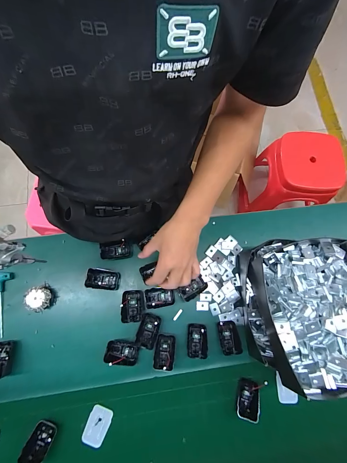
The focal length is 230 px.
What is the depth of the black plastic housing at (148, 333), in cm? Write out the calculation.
Edges: (154, 314), (142, 347)
Real span ≈ 7.6 cm
Span in the image = √((154 − 142)² + (347 − 314)²) = 35 px
Depth = focal length × real span / span in the image = 230 × 7.6 / 35 = 49.9 cm
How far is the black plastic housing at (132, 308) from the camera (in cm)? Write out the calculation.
Edges: (132, 290), (132, 322)
Real span ≈ 7.4 cm
Span in the image = 322 − 290 = 32 px
Depth = focal length × real span / span in the image = 230 × 7.4 / 32 = 53.2 cm
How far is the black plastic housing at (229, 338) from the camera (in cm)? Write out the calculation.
Edges: (226, 320), (232, 355)
Real span ≈ 7.8 cm
Span in the image = √((232 − 226)² + (355 − 320)²) = 36 px
Depth = focal length × real span / span in the image = 230 × 7.8 / 36 = 49.8 cm
